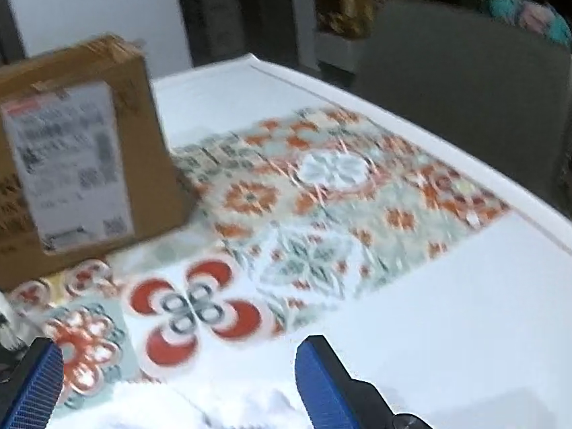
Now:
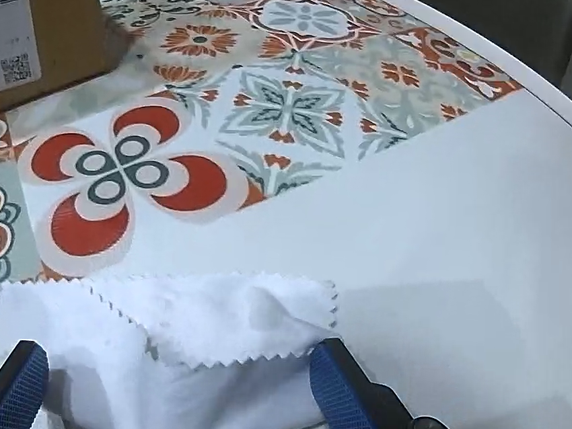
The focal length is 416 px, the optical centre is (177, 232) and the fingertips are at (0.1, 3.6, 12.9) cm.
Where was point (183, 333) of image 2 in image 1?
[226, 413]
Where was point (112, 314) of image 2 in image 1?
[186, 403]
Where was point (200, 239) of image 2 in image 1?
[241, 358]
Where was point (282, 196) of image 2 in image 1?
[296, 329]
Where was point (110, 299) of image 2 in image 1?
[183, 394]
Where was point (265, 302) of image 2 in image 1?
[278, 398]
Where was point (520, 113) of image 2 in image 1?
[502, 237]
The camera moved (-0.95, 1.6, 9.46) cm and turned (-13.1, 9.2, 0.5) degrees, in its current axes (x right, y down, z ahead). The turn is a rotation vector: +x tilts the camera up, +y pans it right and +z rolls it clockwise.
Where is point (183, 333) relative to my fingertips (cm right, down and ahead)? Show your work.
Match in image 1: (226, 413)
Lens distortion: too large to triangulate
Estimated depth: about 11.8 cm
Right of the camera = (x - centre x) * depth / focal length = (183 - 177) * 11.8 / 416 = 0.2 cm
Down from the camera = (y - centre y) * depth / focal length = (333 - 232) * 11.8 / 416 = 2.9 cm
Offset = (right, down, depth) - fingertips = (0.2, 2.9, 11.8) - (0.1, 3.6, 12.9) = (0.1, -0.7, -1.1) cm
Between the fingers? yes
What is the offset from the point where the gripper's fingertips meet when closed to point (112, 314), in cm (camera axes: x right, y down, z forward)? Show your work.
Match in image 1: (186, 403)
Lens distortion: too large to triangulate
Estimated depth: about 12.8 cm
Right of the camera = (x - centre x) * depth / focal length = (112 - 177) * 12.8 / 416 = -2.0 cm
Down from the camera = (y - centre y) * depth / focal length = (314 - 232) * 12.8 / 416 = 2.5 cm
Offset = (right, down, depth) - fingertips = (-2.0, 2.5, 12.8) - (0.1, 3.6, 12.9) = (-2.1, -1.1, -0.1) cm
Between the fingers? maybe
